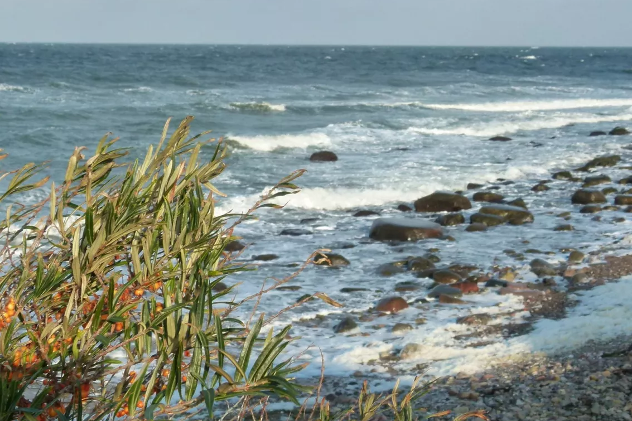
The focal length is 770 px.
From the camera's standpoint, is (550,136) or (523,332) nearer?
(523,332)

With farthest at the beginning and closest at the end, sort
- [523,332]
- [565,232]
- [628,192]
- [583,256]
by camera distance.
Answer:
1. [628,192]
2. [565,232]
3. [583,256]
4. [523,332]

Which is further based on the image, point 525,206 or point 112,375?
point 525,206

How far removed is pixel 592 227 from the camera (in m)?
13.4

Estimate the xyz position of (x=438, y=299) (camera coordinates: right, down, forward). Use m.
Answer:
(1.53, 1.11, 9.56)

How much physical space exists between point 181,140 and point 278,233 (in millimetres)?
11345

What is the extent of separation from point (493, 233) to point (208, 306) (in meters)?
11.7

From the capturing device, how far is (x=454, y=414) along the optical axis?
5756 millimetres

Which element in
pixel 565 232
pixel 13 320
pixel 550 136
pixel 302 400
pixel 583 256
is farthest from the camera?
pixel 550 136

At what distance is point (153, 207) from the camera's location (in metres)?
2.21

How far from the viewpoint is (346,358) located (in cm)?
771

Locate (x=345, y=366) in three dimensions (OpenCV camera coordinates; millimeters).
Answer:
(285, 1534, 7507)

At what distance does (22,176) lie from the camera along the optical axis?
7.41ft

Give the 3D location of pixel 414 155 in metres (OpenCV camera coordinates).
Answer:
(2.91, -1.64, 22.88)

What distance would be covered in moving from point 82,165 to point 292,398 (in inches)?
38.6

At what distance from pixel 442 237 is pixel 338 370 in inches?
235

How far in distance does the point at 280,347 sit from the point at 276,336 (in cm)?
3

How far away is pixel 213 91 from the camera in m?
42.0

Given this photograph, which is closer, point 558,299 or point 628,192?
point 558,299

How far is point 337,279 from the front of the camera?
35.1 ft

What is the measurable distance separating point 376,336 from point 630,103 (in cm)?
3622

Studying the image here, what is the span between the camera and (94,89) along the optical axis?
3998cm

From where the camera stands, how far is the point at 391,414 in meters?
5.75
